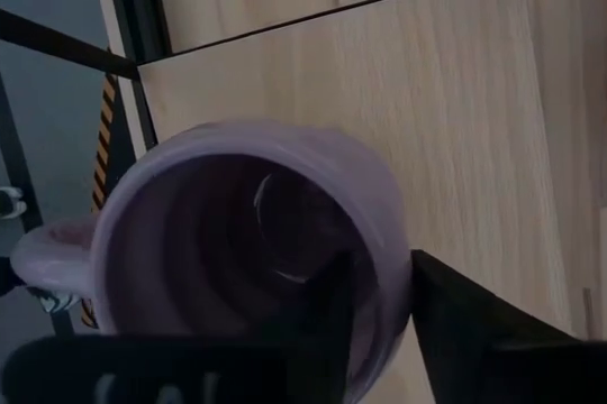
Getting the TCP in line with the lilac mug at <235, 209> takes fifty-six millimetres to the left and seven millimetres up.
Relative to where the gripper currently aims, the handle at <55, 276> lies one hundred millimetres to the left and one millimetre down.
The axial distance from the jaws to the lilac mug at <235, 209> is thirty-four millimetres.
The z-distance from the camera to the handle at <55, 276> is one hundred eight millimetres.
